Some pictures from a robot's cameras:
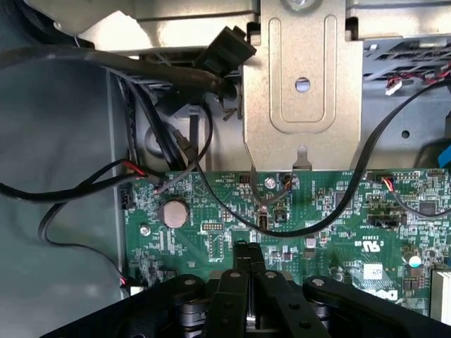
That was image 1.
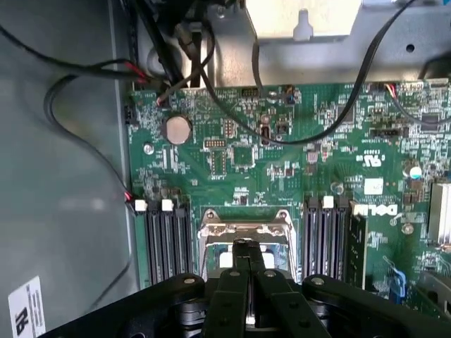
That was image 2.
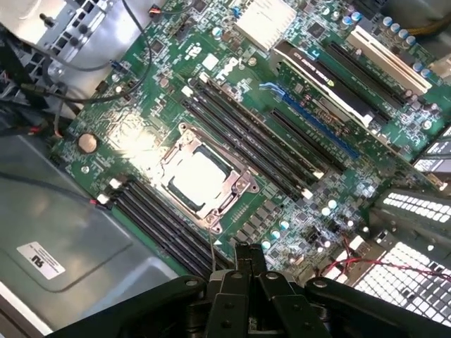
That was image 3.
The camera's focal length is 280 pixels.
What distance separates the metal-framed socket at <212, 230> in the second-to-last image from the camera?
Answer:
It's roughly 21.5 centimeters from the lens.
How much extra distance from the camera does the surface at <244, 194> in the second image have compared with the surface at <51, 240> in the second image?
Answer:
8.0 centimeters more distance.
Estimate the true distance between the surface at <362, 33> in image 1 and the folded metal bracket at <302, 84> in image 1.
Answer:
About 3.3 centimeters, straight-line.
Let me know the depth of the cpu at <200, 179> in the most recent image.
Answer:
Somewhere near 27.5 centimeters.
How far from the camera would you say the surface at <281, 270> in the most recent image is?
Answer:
The camera is 27.8 centimeters from the surface at <281, 270> in the most recent image.
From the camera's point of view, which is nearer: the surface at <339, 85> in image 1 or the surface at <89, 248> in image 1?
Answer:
The surface at <339, 85> in image 1 is the nearer one.
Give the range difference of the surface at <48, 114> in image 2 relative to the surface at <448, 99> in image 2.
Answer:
-6.1 centimeters, approximately.
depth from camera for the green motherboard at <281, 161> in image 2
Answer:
Roughly 20.8 centimeters.
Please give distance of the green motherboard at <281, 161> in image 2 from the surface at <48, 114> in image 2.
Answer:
It comes to 14.9 centimeters.
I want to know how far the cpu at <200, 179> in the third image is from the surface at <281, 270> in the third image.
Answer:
12.2 centimeters
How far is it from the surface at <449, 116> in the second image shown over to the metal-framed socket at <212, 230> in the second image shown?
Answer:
Around 18.8 centimeters.
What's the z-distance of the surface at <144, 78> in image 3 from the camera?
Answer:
I'd estimate 28.6 centimeters.
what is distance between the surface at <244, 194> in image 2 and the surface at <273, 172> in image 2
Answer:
Close to 2.8 centimeters.
